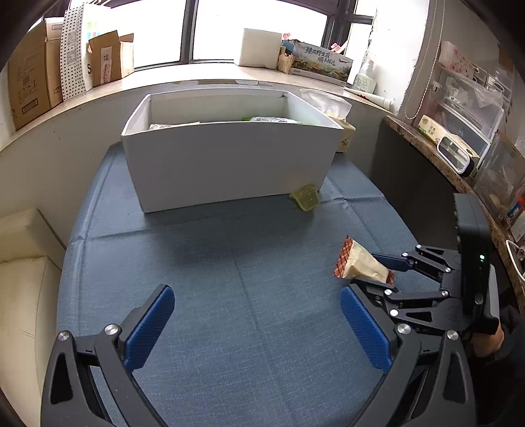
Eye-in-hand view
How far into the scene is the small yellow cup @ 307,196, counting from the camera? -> 11.3 inches.
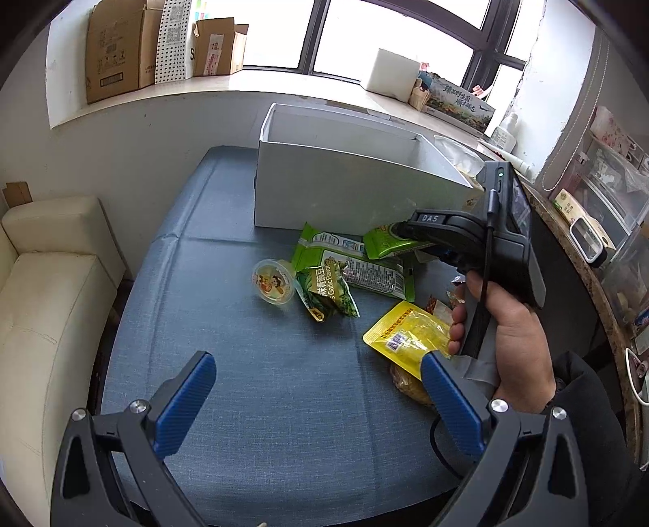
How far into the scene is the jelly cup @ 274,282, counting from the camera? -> 9.6 inches.
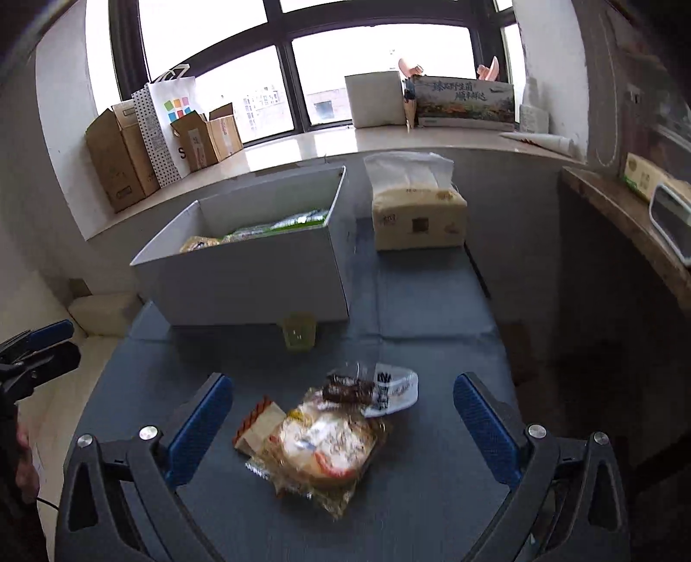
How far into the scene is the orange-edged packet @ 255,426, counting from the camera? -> 8.2 inches.
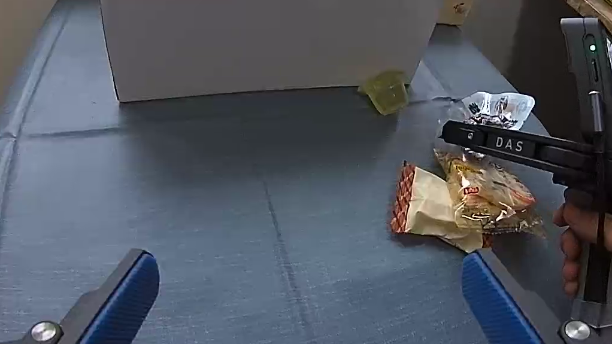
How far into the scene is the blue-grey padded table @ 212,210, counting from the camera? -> 9.3 inches.
